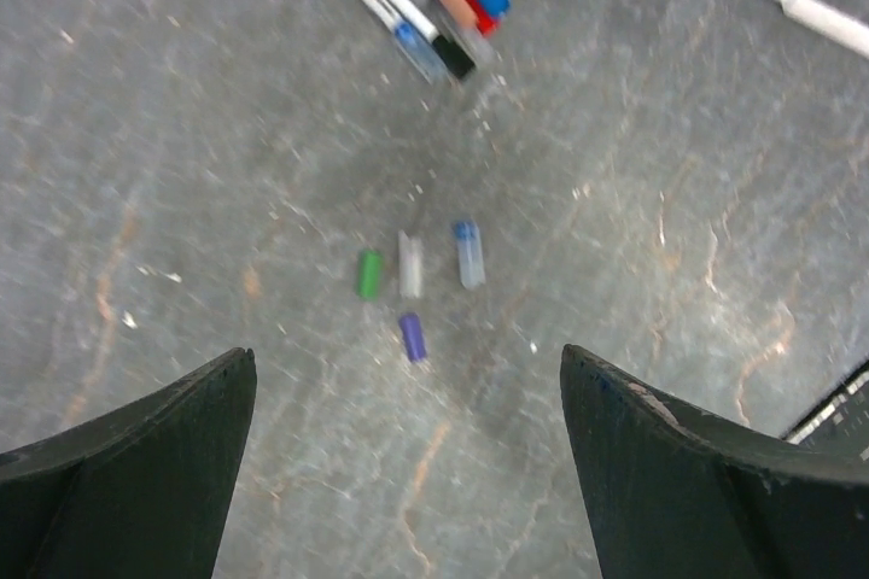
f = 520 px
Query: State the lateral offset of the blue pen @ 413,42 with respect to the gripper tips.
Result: Right: 0.4 centimeters.
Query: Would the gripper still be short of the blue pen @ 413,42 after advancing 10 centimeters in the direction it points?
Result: Yes.
